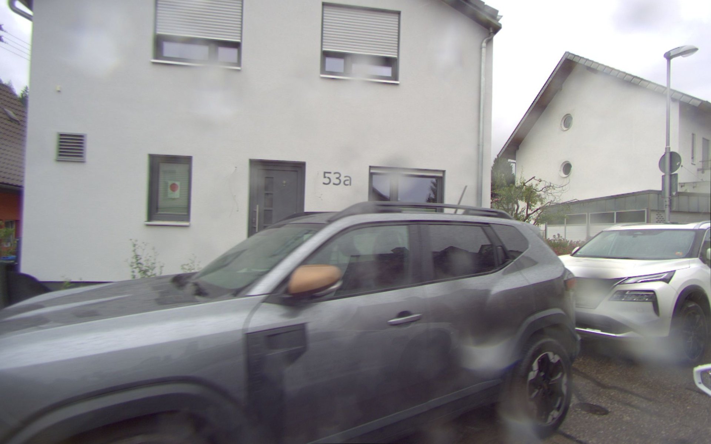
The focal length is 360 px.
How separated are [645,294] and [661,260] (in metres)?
0.47

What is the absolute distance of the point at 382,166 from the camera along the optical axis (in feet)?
24.2

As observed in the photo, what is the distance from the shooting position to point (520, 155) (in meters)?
27.6

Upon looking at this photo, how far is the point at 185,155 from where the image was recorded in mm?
6773

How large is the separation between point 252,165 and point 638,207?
55.8 ft

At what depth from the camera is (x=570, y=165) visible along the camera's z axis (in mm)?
22960

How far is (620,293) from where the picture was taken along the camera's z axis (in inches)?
164

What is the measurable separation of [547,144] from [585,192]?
4.59m

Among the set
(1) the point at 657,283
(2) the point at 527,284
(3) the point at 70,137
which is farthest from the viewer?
(3) the point at 70,137

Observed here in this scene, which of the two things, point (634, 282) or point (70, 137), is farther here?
point (70, 137)

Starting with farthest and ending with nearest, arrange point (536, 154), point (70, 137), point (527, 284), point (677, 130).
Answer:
point (536, 154), point (677, 130), point (70, 137), point (527, 284)

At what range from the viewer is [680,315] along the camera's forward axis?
165 inches

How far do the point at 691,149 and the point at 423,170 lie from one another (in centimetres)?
1943

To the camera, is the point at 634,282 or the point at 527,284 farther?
the point at 634,282

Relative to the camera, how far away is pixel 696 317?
431 cm

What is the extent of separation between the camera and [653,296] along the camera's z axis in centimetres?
398

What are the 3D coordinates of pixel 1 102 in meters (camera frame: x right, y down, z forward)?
(-16.27, -5.37, 16.65)

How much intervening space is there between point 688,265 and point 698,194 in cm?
1636

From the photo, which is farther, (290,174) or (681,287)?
(290,174)

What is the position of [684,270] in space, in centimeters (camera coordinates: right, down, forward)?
(387, 52, 432)

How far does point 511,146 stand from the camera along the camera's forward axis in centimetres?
2833

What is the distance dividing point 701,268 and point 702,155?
69.7 ft

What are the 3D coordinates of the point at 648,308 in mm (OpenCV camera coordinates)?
(3232, 898, 4051)
